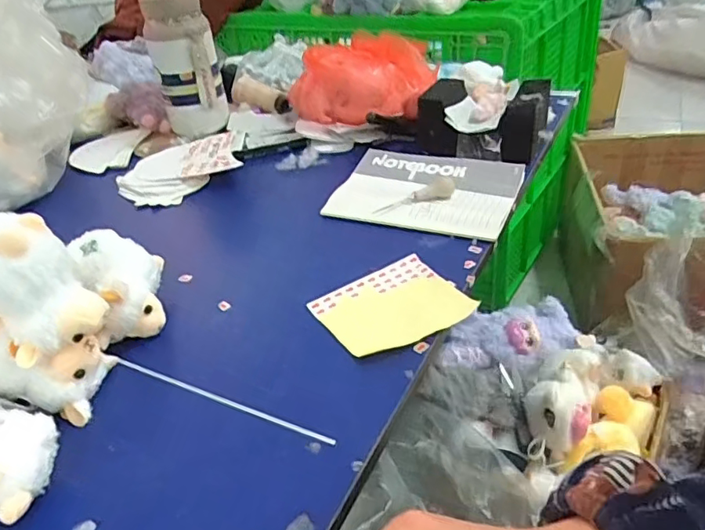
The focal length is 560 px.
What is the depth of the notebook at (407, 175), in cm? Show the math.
Opposite edges: (342, 183), (514, 205)
Physical size ≈ 20.2 cm
Size in pixels = √((514 - 342)² + (205 - 183)²) = 173 px
Distance = focal length · physical size / size in pixels = 560 · 20.2 / 173 = 65.4 cm
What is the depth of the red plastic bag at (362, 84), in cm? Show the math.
Opposite edges: (296, 79), (437, 79)
Physical size ≈ 21.2 cm
Size in pixels = 437 - 296 = 141 px
Distance = focal length · physical size / size in pixels = 560 · 21.2 / 141 = 84.2 cm
